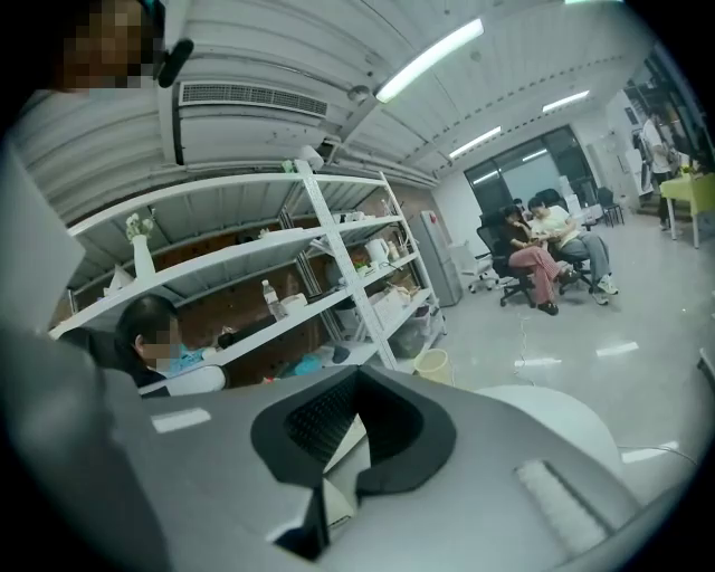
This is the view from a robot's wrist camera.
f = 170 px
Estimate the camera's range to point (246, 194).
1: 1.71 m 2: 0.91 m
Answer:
2
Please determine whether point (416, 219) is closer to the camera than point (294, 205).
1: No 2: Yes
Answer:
1
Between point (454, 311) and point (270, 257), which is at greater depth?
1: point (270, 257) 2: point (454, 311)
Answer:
2
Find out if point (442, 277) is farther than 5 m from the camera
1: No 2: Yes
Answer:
1
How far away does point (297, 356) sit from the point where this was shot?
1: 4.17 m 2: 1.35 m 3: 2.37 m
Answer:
2
